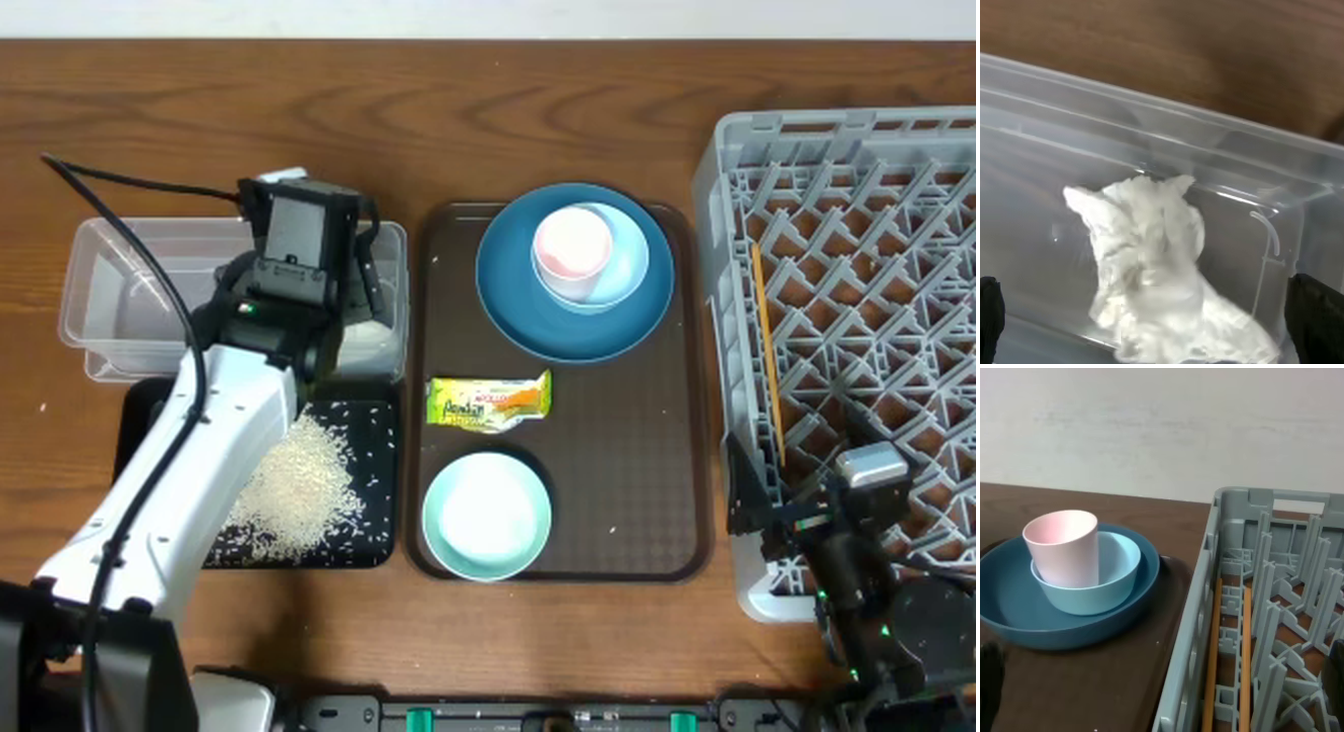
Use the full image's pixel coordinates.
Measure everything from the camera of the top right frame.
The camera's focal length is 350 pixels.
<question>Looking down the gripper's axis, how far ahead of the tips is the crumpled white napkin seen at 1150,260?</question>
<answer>79mm from the fingertips.</answer>
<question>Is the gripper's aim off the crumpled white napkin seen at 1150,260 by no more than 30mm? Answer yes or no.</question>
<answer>No.</answer>
